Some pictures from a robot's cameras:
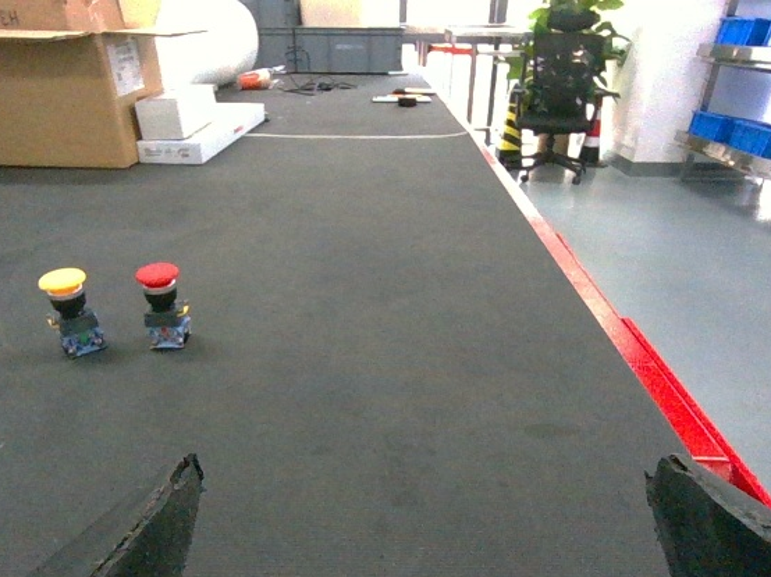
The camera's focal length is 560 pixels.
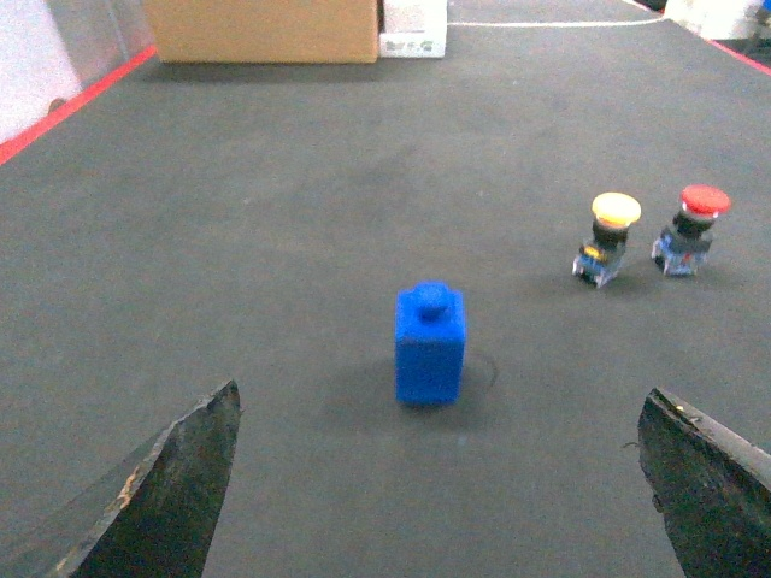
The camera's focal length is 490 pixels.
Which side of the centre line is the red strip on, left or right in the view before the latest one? Right
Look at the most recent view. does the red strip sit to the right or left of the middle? Left
